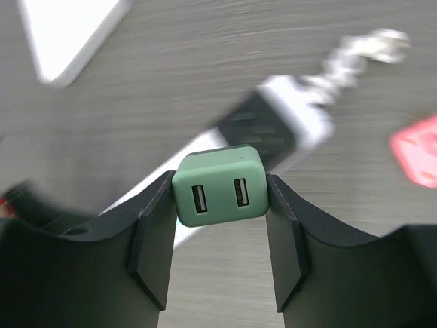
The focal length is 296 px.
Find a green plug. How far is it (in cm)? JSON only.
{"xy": [220, 181], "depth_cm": 12.3}
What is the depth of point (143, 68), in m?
0.385
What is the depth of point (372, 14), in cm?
32.3
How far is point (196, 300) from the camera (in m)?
0.318
